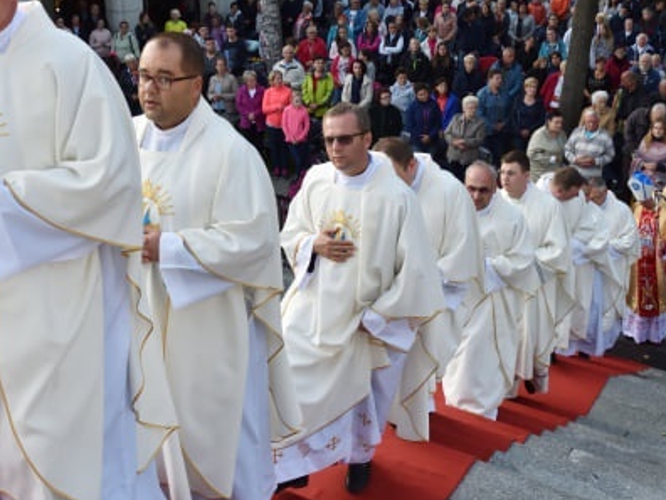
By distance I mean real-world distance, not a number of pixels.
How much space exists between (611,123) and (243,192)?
9.48 m

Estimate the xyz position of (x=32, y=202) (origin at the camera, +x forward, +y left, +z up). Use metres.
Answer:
(2.70, 0.86, 0.13)

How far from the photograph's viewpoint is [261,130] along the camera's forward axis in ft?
45.3

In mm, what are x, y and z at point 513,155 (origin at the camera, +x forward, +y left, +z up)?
(7125, -1337, 700)

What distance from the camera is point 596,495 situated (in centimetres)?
489

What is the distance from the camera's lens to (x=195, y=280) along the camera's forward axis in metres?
3.48

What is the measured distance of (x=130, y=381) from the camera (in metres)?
3.11

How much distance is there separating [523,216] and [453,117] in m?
6.36

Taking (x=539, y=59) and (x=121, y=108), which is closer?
(x=121, y=108)

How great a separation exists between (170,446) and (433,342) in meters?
1.95

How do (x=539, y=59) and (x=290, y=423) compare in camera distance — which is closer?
(x=290, y=423)

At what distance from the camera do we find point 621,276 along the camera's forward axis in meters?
8.55

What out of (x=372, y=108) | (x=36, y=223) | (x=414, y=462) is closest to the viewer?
(x=36, y=223)

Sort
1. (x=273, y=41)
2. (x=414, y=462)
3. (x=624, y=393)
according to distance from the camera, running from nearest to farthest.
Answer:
1. (x=414, y=462)
2. (x=624, y=393)
3. (x=273, y=41)

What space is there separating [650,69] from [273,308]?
10.7m

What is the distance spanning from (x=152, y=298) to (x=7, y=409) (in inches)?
34.8

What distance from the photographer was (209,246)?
346 cm

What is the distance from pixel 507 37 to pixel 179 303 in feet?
47.1

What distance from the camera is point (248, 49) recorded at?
17.3 m

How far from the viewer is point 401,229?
15.6 ft

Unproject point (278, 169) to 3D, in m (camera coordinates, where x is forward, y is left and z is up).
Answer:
(13.65, 0.79, 1.16)

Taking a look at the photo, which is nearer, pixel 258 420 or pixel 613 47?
pixel 258 420

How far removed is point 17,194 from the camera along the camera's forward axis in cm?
269
